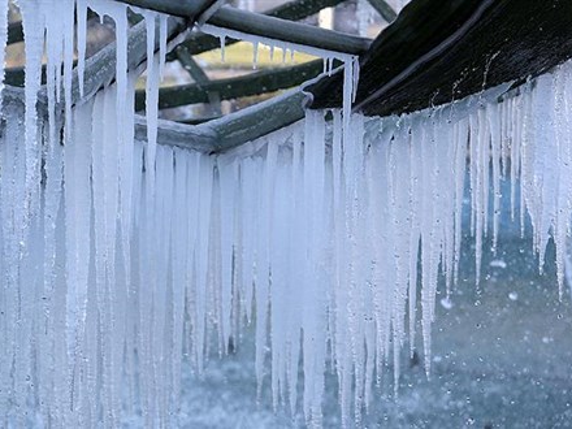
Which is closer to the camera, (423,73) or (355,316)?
(423,73)

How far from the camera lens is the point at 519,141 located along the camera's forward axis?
17.7ft

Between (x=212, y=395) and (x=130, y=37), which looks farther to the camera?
(x=212, y=395)

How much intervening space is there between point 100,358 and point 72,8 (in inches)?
116

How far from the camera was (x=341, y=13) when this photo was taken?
11.4 meters

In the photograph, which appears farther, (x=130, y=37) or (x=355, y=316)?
(x=355, y=316)

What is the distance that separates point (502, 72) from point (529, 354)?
14595mm

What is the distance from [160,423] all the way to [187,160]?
4.36 ft

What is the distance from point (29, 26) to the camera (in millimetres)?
3635

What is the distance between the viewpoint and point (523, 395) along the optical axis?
672 inches

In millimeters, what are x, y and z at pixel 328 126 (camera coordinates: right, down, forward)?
(178, -369, 5398)

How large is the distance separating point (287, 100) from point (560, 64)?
1.08 m

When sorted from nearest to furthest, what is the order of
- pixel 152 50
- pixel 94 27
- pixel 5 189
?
1. pixel 152 50
2. pixel 5 189
3. pixel 94 27

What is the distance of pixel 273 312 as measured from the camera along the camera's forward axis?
6.00 metres

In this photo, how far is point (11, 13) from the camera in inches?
512

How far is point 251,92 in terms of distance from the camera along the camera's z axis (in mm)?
9591

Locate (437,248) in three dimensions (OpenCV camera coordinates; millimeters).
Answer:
(675, 154, 5743)

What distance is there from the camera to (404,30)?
395 centimetres

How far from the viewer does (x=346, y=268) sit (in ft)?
18.3

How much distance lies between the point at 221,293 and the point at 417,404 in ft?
36.1

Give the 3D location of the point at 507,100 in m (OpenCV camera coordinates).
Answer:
(0.92, -0.47, 5.35)

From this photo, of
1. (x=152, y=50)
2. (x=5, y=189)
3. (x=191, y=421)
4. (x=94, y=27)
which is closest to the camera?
(x=152, y=50)

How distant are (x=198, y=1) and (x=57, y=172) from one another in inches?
52.7
